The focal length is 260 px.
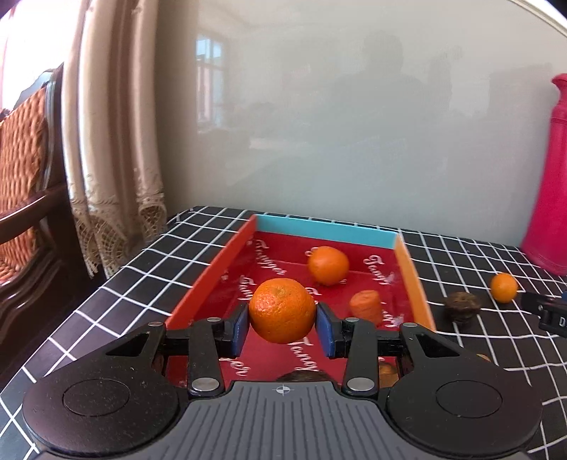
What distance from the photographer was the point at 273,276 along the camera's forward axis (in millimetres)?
297

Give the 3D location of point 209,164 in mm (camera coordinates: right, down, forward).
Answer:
(-151, -164, 510)

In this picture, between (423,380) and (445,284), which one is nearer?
(423,380)

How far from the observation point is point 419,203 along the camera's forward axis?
0.44 m

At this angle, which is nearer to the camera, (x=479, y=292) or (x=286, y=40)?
(x=479, y=292)

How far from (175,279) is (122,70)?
1.389 feet

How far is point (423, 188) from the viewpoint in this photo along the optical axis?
43.0 cm

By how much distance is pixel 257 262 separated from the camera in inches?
12.49

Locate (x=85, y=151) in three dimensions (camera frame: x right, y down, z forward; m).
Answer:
(-0.360, -0.171, 0.362)

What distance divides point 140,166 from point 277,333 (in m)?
0.47

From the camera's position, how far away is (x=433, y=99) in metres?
0.35

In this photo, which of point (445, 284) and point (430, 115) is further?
point (430, 115)

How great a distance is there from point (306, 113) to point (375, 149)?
0.14 m

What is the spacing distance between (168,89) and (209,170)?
20.6 centimetres

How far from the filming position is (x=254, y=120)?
17.78 inches

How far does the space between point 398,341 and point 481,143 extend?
1.563ft

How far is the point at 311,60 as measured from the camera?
0.38 meters

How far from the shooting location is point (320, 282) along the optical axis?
10.77 inches

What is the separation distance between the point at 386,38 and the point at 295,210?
377mm

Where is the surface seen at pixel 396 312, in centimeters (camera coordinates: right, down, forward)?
(11.1, 6.7, 23.7)

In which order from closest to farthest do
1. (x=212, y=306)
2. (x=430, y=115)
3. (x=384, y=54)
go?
(x=212, y=306) → (x=384, y=54) → (x=430, y=115)

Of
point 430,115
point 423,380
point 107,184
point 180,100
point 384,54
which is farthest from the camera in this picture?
point 180,100

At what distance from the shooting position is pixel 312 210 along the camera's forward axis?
503 millimetres
